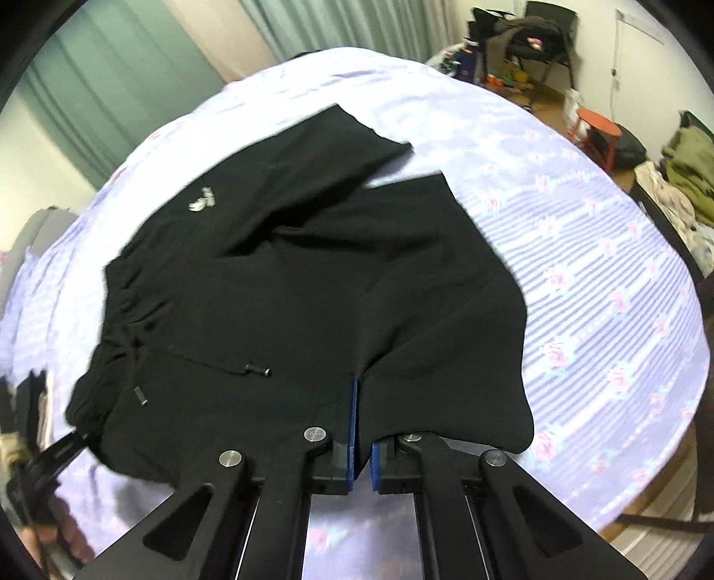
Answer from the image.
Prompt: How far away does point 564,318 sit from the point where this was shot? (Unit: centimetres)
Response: I'd say 18.2 cm.

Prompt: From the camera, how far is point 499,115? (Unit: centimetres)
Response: The camera is 33.5 cm from point 499,115.

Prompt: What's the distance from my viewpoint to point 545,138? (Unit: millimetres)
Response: Somewhere near 295 mm.

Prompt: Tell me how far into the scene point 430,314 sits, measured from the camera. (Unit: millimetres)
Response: It's roughly 181 mm from the lens.

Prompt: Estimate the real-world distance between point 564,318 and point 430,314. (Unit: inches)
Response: My estimate is 4.9 in.

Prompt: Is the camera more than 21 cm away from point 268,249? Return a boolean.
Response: True

